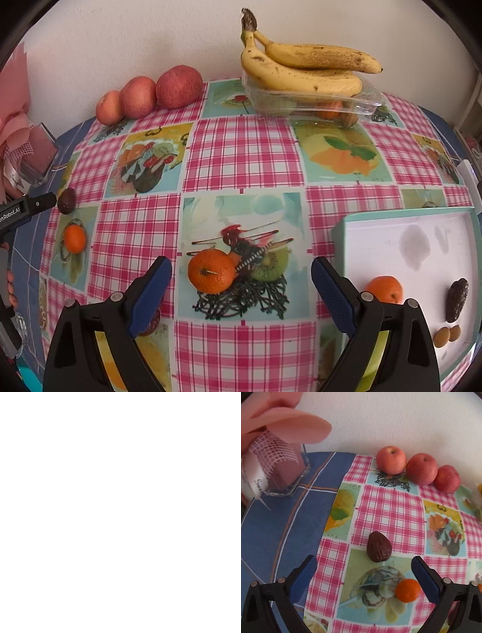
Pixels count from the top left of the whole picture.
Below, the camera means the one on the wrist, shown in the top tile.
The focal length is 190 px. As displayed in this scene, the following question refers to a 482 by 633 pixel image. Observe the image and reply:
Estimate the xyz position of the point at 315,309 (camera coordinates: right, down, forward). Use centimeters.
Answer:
(6.2, 8.5, 12.7)

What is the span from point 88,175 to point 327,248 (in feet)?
1.090

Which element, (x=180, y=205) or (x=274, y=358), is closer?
(x=274, y=358)

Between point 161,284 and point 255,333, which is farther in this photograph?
point 255,333

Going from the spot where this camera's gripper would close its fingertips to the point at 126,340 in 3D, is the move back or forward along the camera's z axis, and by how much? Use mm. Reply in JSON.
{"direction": "back", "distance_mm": 86}

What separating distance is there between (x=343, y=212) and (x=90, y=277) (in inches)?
11.22

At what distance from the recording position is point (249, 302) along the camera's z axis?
137 millimetres

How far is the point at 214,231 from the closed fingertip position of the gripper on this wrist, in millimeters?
45

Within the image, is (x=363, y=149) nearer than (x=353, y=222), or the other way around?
(x=353, y=222)

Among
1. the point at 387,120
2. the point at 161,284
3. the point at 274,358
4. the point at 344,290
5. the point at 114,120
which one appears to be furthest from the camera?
the point at 114,120

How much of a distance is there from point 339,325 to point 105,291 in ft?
0.700

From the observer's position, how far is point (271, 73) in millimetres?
156

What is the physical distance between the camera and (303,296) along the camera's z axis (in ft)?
0.438

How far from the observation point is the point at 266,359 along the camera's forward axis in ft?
0.371

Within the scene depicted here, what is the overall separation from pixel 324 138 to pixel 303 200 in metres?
0.092

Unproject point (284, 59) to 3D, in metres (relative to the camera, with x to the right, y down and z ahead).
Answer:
(0.054, -0.182, 0.168)

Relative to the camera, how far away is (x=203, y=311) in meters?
0.136

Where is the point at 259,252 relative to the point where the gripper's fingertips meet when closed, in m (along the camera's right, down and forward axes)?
(0.015, 0.001, 0.025)

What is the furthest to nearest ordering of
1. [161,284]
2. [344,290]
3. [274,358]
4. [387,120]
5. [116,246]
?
[387,120] → [116,246] → [274,358] → [161,284] → [344,290]

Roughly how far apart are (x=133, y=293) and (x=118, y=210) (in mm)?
152

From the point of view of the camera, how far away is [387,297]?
9.3cm

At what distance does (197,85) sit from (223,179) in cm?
17.5

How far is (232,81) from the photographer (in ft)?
0.919

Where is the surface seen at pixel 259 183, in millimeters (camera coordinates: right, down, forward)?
(19, -23, 176)

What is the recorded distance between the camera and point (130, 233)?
0.172 metres

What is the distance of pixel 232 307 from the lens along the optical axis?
0.136 metres

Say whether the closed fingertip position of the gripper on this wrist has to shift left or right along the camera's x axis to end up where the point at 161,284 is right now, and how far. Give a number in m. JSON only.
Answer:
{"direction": "left", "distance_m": 0.045}
